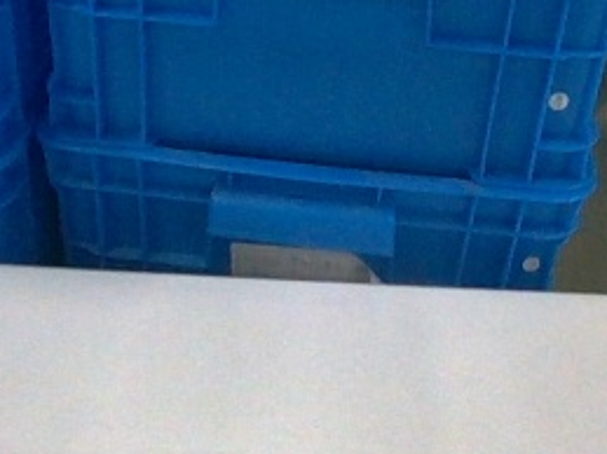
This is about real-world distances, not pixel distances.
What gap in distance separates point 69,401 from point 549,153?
10.94 inches

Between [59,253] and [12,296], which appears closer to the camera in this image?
[12,296]

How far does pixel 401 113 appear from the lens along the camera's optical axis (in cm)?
50.3

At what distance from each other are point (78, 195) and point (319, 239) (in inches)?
5.57

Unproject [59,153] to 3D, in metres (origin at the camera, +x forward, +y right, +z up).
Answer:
(0.525, -0.138, 0.042)

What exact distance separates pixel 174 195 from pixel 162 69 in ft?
0.26

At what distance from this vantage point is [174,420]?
17.08 inches

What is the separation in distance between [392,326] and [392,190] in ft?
0.26

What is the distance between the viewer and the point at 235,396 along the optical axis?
447 mm

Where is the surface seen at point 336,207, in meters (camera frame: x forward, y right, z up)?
(0.525, 0.017, 0.012)

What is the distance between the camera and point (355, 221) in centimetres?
52.5

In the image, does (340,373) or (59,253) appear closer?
(340,373)

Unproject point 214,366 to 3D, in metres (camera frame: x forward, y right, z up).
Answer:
(0.461, -0.044, -0.067)

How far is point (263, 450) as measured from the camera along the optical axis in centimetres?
42.3

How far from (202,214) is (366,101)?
0.386ft

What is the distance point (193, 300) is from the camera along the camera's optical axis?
49.8 cm

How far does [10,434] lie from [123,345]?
2.80 inches

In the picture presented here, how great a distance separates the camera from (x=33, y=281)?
0.50 m

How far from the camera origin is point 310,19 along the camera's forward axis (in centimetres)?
47.2

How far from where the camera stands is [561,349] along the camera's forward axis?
48.8 cm
